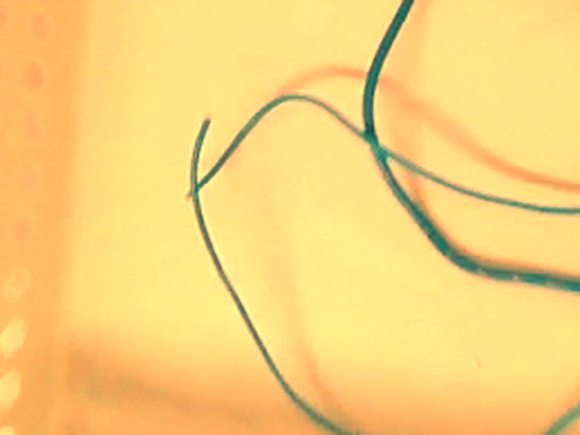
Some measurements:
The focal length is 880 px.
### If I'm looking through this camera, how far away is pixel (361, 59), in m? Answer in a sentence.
I'd estimate 0.231 m.

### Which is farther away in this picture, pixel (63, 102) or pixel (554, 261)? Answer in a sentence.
I think pixel (63, 102).

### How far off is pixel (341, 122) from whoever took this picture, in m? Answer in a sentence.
I'd say 0.232 m.

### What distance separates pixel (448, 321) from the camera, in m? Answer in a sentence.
Its depth is about 0.217 m.

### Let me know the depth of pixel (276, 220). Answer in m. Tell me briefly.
Around 0.240 m.

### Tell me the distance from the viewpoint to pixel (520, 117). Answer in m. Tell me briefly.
Looks like 0.210 m.

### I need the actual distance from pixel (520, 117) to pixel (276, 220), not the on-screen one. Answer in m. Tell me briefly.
About 0.071 m.

